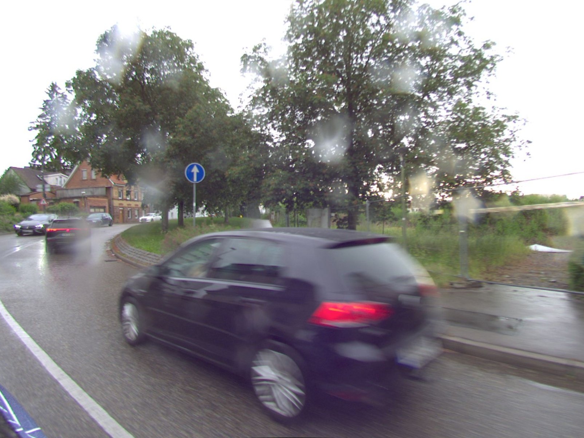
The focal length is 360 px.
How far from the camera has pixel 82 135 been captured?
72.4 feet

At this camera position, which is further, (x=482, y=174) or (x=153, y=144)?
(x=153, y=144)

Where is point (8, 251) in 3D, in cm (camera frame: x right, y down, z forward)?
(-1394, 154, 1791)

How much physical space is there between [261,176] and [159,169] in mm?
5401

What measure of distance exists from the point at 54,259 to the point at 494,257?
17.0 m

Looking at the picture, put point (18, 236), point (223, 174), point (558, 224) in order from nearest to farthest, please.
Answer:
point (223, 174) → point (558, 224) → point (18, 236)

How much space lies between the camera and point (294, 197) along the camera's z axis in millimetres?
14682

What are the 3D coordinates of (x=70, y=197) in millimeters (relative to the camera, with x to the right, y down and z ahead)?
(-32380, -3070, 53152)

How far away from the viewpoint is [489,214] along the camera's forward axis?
14.9 meters

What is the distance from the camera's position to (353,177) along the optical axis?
1443 centimetres

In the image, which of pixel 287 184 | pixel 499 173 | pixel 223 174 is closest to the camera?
pixel 287 184

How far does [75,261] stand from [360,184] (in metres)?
11.4

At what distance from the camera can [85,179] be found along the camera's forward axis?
2149 inches

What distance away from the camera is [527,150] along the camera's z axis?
15.0 metres

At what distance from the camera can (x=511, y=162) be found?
45.1ft

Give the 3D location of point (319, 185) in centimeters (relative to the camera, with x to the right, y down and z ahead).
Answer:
(101, -120, 1344)

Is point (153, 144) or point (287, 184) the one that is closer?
point (287, 184)

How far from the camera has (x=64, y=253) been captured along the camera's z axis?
55.0 ft

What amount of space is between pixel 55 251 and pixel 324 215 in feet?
38.5

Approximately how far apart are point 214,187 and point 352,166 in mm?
7571

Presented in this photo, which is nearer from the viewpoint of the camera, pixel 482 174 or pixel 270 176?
pixel 482 174

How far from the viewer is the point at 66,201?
4866cm

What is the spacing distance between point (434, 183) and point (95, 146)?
747 inches
